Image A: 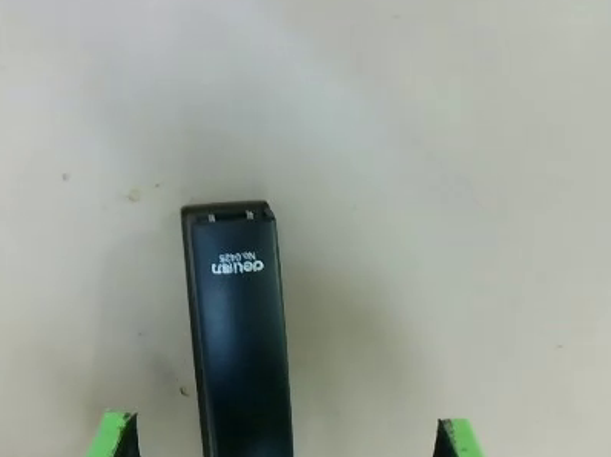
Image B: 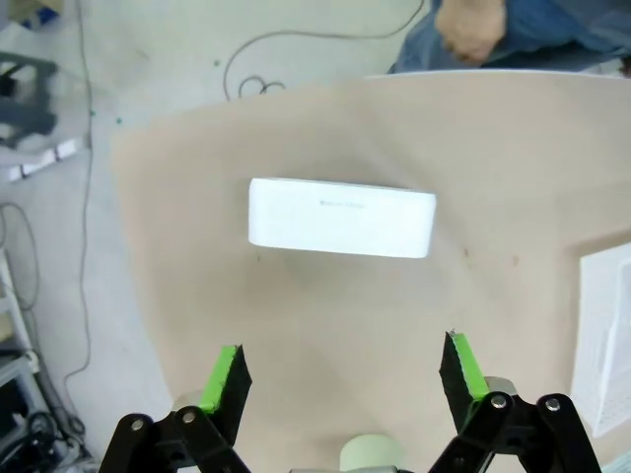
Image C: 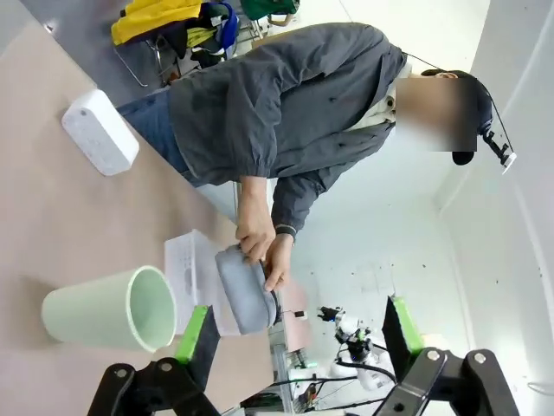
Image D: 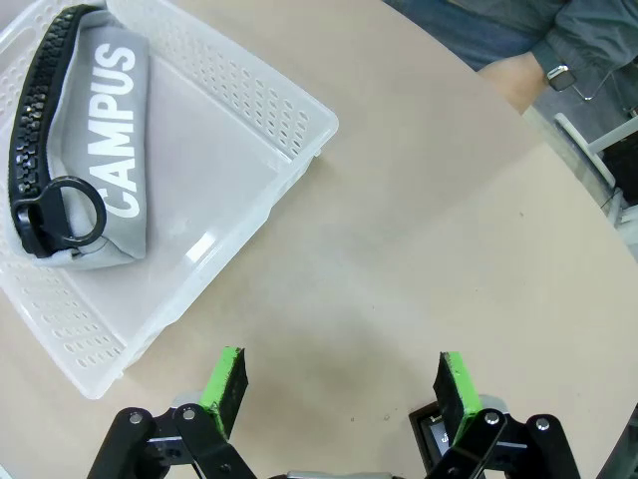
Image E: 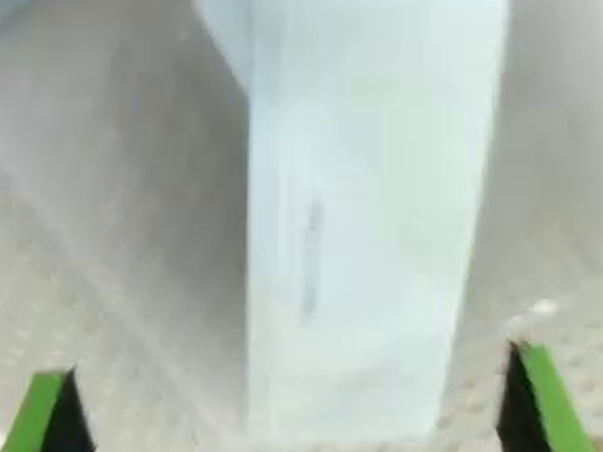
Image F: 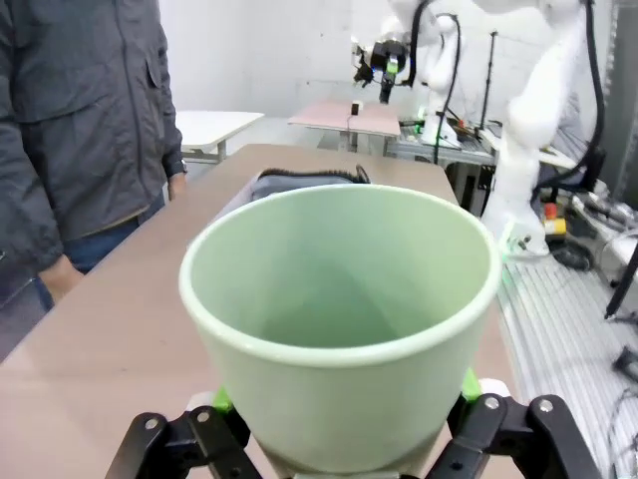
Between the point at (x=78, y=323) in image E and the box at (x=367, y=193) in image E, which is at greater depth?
the point at (x=78, y=323) in image E
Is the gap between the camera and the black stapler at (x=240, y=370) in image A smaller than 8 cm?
no
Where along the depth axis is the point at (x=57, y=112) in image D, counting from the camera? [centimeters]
around 18.4 cm
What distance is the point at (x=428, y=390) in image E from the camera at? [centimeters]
around 20.6 cm
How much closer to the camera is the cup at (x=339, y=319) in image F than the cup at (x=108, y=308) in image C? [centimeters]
11.6 cm
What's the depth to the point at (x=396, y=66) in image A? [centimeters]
around 21.2 cm
